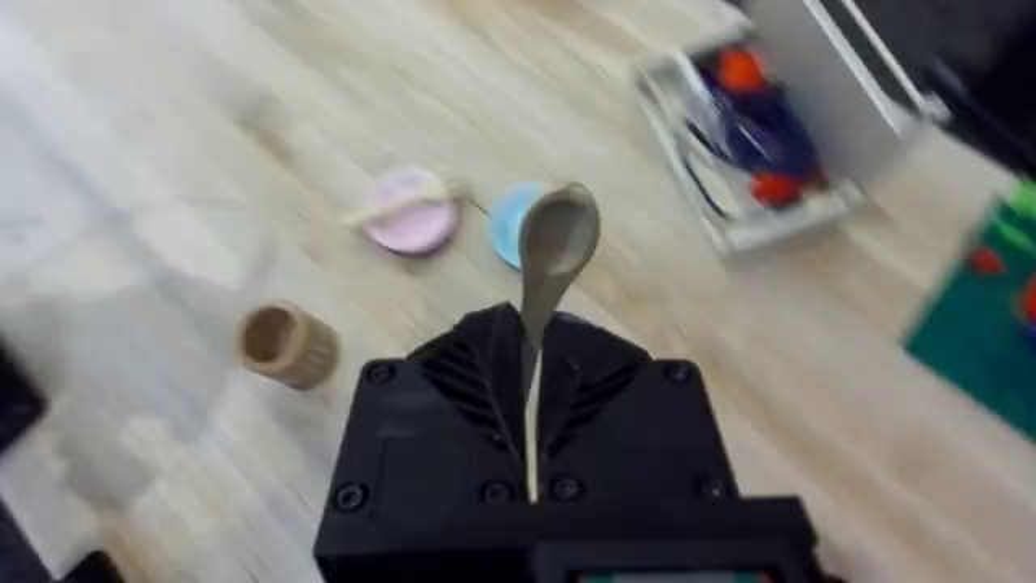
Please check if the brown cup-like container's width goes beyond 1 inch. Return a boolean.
true
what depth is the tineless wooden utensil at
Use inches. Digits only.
7.4
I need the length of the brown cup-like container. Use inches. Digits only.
3.1
